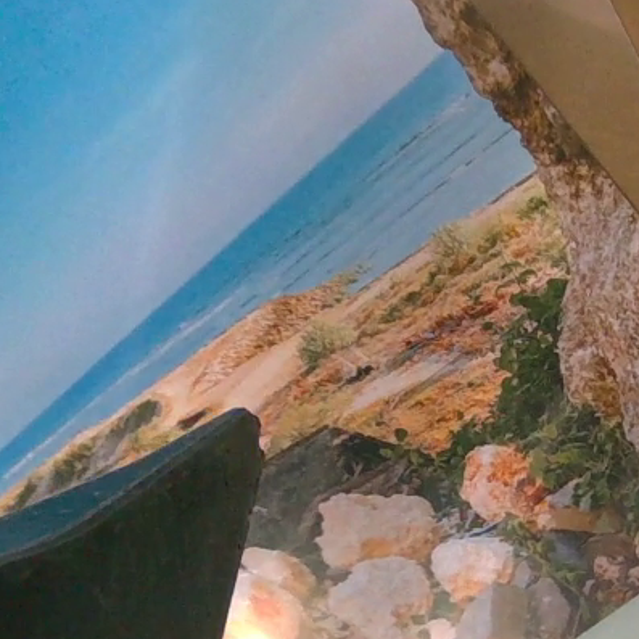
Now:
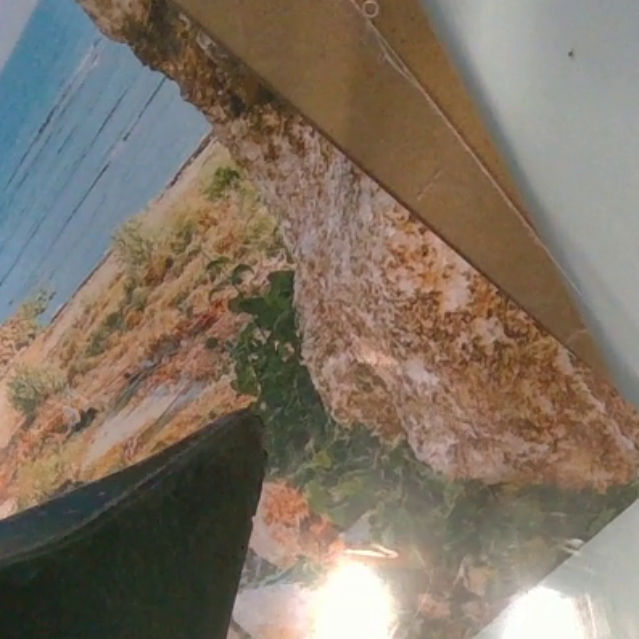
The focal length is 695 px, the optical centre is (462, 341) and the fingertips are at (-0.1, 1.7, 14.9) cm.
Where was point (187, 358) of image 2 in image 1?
[464, 335]
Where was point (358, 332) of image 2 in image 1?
[605, 333]
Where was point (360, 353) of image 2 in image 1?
[603, 349]
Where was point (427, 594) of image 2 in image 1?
[603, 557]
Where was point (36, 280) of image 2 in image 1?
[357, 257]
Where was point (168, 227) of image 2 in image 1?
[479, 233]
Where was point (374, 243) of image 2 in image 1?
[634, 269]
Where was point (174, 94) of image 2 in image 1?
[515, 140]
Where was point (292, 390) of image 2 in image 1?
[542, 371]
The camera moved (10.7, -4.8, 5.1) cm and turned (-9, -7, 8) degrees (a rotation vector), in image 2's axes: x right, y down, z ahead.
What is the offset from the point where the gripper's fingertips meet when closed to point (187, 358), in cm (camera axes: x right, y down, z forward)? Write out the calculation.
Same point in image 1: (464, 335)
Lens distortion: small
Without the rotation = (464, 335) rotated by (9, 7, -8) degrees = (541, 218)
Disparity in x = 541 - 187 = 354 px
Pixels from centre = 541 - 462 = 79 px
Depth = (focal length × move right - pixels from centre × move ahead) / disparity = (695 × 10.7 - 79 × 5.1) / 354 = (7436.5 - 402.9) / 354 = 7033.6 / 354 = 19.9 cm
Right of the camera = (x - centre x) × depth / focal length = (187 - 462) × 19.9 / 695 = -7.9 cm
Down from the camera = (y - centre y) × depth / focal length = (358 - 341) × 19.9 / 695 = 0.5 cm
Offset = (right, down, depth) - fingertips = (-7.9, 0.5, 19.9) - (-0.1, 1.7, 14.9) = (-7.8, -1.2, 5.0) cm
Would the fingertips close on that exact spot? no
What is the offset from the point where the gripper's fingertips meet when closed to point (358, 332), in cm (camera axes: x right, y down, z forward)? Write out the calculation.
Same point in image 1: (605, 333)
Lens distortion: small
Without the rotation = (605, 333) rotated by (9, 7, -8) degrees = (689, 194)
Disparity in x = 689 - 358 = 331 px
Pixels from centre = 689 - 462 = 227 px
Depth = (focal length × move right - pixels from centre × move ahead) / disparity = (695 × 10.7 - 227 × 5.1) / 331 = (7436.5 - 1157.7) / 331 = 6278.8 / 331 = 19.0 cm
Right of the camera = (x - centre x) × depth / focal length = (358 - 462) × 19.0 / 695 = -2.8 cm
Down from the camera = (y - centre y) × depth / focal length = (332 - 341) × 19.0 / 695 = -0.2 cm
Offset = (right, down, depth) - fingertips = (-2.8, -0.2, 19.0) - (-0.1, 1.7, 14.9) = (-2.7, -1.9, 4.1) cm
Would the fingertips close on that exact spot? no
